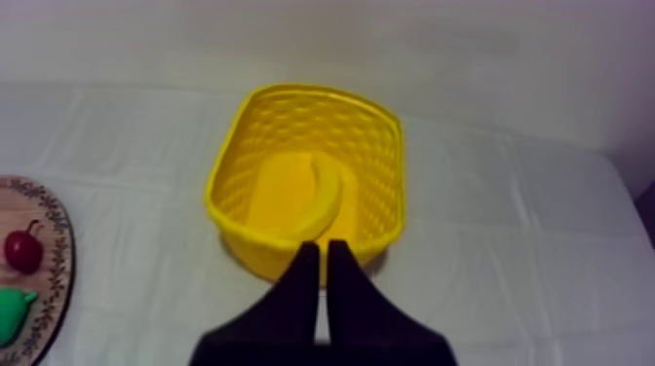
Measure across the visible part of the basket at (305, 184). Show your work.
Actual size ≈ 17.7 cm
Opposite edges: (209, 176), (403, 191)
Apparent size = √((403 − 209)² + (191 − 176)²) = 195 px
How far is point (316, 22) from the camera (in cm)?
47.5
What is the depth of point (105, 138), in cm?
46.1
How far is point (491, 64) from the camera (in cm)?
51.4
